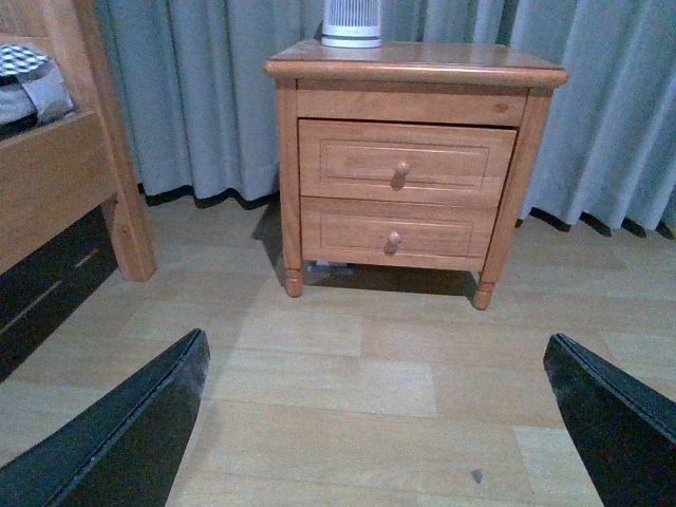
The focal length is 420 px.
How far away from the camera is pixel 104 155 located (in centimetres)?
77.0

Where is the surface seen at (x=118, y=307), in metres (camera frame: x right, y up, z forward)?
(-0.462, -0.102, 0.886)

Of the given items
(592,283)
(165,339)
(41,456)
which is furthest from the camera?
(592,283)

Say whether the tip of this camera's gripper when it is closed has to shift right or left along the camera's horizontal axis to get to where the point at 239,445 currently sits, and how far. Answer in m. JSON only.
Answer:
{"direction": "left", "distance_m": 0.155}

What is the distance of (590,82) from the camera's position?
39.14 inches

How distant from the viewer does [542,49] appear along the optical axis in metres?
0.918

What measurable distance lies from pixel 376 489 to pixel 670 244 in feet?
3.722

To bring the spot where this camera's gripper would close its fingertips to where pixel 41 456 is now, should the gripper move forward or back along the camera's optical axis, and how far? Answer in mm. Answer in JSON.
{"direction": "back", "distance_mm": 40}

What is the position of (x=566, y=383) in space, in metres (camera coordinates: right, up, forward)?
(0.050, -0.027, 0.092)

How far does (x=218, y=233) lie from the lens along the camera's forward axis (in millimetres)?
1171

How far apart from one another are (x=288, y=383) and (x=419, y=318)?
1.035 ft

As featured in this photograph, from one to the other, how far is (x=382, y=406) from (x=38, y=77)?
0.744 m

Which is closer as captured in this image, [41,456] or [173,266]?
[41,456]

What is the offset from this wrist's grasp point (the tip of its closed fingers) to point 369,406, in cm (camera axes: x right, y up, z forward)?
(4.3, -21.8, 58.5)

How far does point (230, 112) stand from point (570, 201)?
3.110ft

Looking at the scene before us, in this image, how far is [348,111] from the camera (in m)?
0.676

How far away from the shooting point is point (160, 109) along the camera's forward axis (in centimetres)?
108.8

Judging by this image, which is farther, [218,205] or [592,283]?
[218,205]

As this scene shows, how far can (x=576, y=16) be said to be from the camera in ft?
2.885

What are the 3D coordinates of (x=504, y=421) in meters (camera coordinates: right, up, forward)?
(0.264, -0.257, 0.664)

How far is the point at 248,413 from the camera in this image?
670mm

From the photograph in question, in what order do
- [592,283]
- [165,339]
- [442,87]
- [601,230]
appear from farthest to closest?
[601,230] > [592,283] > [165,339] > [442,87]

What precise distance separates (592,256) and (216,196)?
1.117 m

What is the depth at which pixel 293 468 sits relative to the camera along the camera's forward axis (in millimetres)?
593

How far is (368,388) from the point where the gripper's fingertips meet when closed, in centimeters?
65.1

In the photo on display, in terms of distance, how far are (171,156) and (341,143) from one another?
65.9 centimetres

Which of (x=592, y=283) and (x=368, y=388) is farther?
(x=592, y=283)
